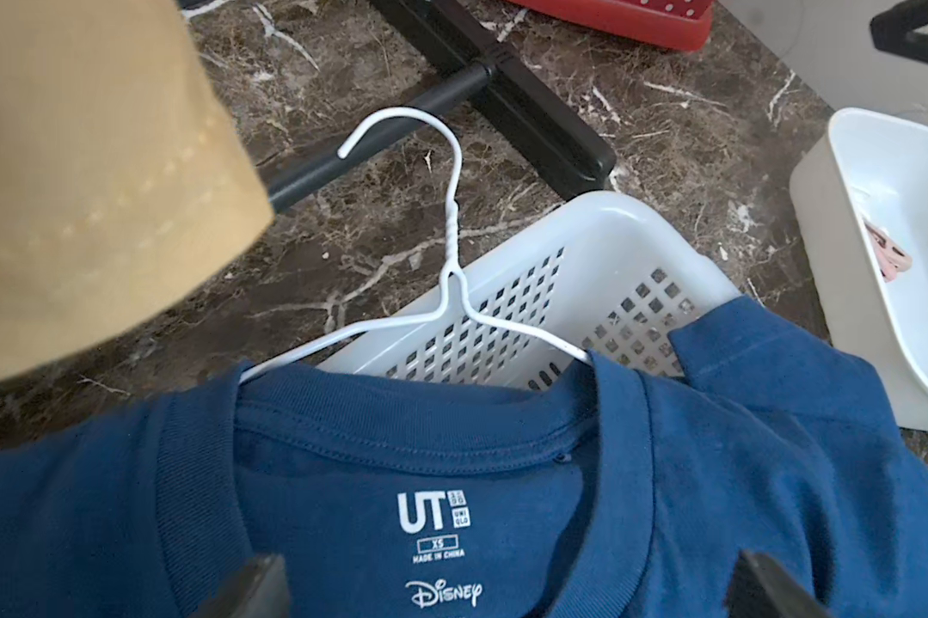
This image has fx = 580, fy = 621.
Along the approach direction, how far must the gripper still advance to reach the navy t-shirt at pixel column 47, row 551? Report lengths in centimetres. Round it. 4 centimetres in the pointing direction.
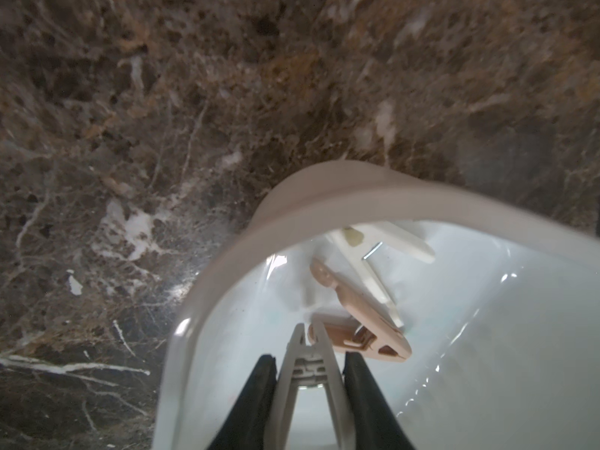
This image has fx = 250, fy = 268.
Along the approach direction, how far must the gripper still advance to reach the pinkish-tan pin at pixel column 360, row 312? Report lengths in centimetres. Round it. 3 centimetres in the pointing direction.
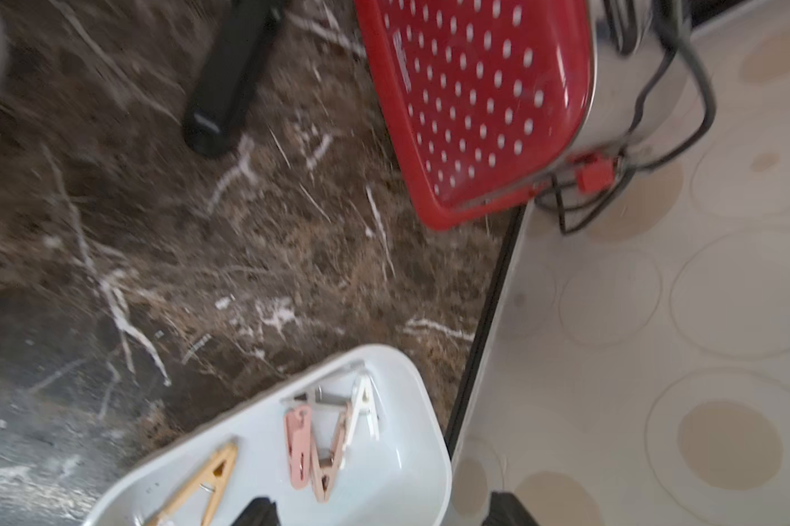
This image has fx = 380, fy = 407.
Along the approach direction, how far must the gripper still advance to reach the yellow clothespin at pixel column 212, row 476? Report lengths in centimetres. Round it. 13 centimetres in the pointing direction.
